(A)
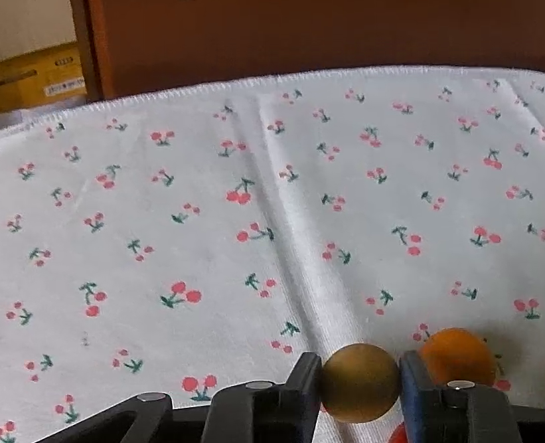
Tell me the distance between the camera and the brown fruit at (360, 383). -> approx. 136mm
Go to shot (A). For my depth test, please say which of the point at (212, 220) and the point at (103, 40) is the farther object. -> the point at (103, 40)
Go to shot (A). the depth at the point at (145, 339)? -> approx. 205mm
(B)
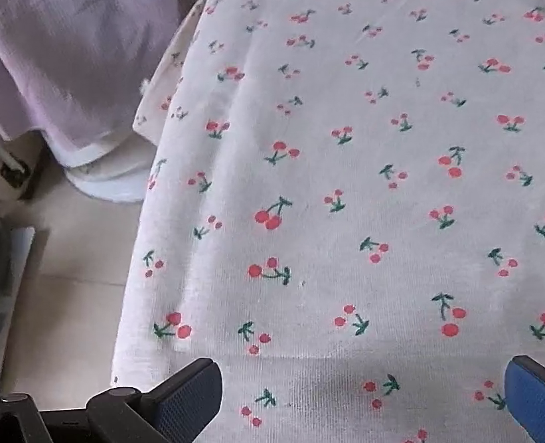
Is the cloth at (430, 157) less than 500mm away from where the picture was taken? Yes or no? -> yes
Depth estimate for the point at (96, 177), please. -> approx. 699mm
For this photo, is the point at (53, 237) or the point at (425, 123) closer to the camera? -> the point at (425, 123)
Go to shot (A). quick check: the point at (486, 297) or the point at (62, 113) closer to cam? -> the point at (486, 297)
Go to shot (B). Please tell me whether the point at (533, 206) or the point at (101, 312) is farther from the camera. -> the point at (101, 312)
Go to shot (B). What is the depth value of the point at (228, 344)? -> approx. 197mm
